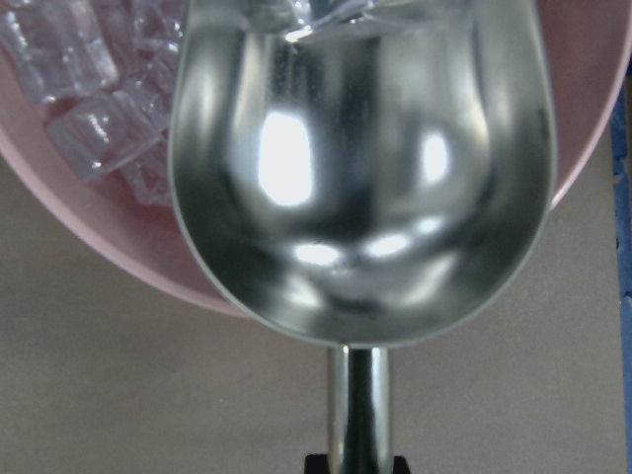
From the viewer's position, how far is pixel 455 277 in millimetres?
123

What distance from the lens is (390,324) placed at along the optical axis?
0.118 meters

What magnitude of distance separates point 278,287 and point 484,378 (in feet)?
0.586

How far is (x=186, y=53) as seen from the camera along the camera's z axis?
139 millimetres

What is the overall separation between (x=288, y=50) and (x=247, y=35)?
1.4cm

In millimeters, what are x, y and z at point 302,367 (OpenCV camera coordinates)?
(-8, 68, 236)

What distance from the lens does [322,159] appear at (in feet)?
0.460

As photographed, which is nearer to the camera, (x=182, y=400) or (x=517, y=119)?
(x=517, y=119)

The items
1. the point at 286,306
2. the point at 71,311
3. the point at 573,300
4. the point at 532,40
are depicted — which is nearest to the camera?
the point at 286,306

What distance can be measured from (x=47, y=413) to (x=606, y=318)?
0.988 ft

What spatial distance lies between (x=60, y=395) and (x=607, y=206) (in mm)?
303

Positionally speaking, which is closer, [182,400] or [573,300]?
[182,400]

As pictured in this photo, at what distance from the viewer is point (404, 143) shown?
0.141m

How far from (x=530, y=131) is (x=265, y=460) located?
20.0cm

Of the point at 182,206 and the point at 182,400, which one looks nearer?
the point at 182,206

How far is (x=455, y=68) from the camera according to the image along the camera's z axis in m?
0.142

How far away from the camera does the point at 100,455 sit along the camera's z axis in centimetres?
22.3

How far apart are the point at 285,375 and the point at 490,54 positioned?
174mm

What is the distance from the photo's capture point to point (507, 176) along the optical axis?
0.132m

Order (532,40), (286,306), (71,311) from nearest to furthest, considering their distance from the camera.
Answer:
(286,306)
(532,40)
(71,311)

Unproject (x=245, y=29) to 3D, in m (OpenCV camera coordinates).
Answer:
(-0.023, -0.066, 0.147)

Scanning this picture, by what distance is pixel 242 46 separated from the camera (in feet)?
0.480

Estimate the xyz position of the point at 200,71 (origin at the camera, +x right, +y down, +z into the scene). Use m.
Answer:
(-0.036, -0.050, 0.140)
